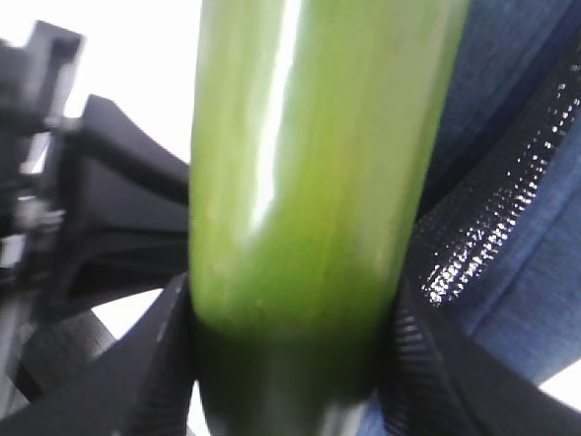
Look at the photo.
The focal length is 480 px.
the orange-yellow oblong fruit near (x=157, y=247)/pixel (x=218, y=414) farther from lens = Orange-yellow oblong fruit not found.
cucumber position in the image = (x=312, y=181)
distance camera to pixel (x=154, y=89) (centimeters) = 47
pixel (x=237, y=245) z-depth (centimeters) = 9
